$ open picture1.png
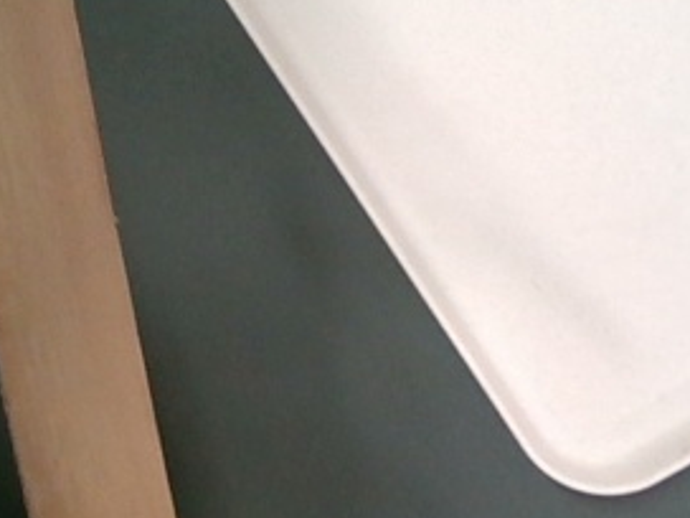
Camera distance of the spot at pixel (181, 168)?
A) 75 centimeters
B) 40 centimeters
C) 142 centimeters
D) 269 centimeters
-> B
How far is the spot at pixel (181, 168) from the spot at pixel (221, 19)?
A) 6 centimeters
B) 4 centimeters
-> A
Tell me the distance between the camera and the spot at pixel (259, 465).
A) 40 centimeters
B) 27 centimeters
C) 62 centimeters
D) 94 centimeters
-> A
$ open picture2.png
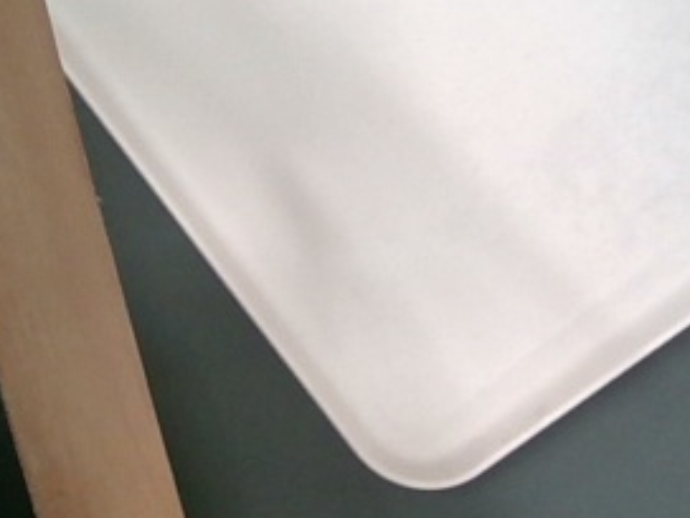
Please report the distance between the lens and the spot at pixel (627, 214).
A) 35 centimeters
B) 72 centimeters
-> A
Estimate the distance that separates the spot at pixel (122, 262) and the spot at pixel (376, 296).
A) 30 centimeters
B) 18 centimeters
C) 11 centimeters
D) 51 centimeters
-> C
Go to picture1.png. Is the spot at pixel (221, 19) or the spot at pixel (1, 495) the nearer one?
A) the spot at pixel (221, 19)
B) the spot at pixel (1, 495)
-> B
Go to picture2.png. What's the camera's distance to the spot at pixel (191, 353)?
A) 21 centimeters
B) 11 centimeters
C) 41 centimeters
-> C
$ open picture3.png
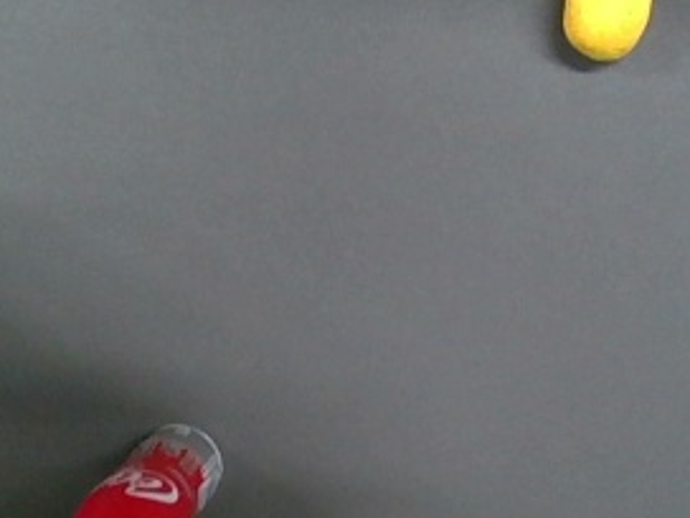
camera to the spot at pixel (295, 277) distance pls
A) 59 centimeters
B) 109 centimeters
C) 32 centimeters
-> A
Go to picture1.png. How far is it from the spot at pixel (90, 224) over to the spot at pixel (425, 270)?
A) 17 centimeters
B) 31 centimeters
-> A
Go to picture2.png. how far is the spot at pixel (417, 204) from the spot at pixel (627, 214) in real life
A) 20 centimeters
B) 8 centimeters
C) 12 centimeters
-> B
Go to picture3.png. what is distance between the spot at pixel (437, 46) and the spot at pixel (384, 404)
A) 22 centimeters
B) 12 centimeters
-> A
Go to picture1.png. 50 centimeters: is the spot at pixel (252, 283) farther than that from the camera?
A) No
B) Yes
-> A
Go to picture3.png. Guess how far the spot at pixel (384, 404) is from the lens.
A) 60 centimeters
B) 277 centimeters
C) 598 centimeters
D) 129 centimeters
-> A
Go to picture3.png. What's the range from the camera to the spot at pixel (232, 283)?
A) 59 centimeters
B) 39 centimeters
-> A
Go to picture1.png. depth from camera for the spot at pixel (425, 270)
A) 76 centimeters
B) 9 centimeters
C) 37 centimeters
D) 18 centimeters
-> C
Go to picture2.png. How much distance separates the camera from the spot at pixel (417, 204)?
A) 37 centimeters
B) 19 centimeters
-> A
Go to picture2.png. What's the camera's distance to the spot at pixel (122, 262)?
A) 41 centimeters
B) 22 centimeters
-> A
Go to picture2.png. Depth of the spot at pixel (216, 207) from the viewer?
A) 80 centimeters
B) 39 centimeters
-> B
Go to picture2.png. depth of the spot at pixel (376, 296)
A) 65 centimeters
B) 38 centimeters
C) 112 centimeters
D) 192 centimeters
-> B
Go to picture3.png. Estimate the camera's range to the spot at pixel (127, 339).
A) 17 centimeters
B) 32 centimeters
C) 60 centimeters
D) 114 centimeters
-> C
